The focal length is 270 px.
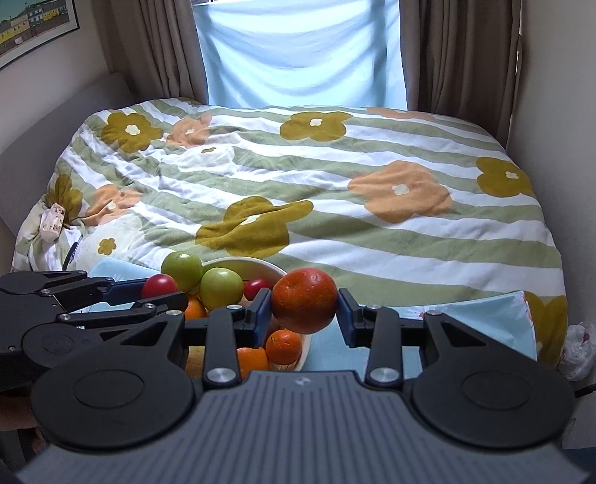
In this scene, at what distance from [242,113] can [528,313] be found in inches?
49.27

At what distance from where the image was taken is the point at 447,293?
0.493 metres

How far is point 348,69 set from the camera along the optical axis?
127.7 cm

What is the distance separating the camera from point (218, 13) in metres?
1.141

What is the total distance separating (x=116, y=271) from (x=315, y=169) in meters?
0.638

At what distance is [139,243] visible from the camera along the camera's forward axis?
719 mm

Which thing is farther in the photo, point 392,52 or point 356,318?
point 392,52

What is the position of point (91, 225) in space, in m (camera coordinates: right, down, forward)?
(-0.784, -0.011, 0.819)

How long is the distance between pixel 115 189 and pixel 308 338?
40.85 inches

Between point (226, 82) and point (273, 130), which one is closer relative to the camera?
point (273, 130)

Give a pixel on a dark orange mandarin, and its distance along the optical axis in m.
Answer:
[304,300], 0.128 m

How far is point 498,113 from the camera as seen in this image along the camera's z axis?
0.999 m

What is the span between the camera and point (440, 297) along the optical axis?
0.492m

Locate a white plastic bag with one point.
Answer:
(577, 346)

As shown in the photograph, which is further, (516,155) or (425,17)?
(516,155)

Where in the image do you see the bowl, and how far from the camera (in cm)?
(257, 265), 34.7 cm

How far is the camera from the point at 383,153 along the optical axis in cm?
86.9

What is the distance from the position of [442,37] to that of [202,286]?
4.331ft

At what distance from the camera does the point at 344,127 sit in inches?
38.95

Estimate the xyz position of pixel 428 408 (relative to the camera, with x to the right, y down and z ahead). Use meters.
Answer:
(0.026, 0.036, 0.043)
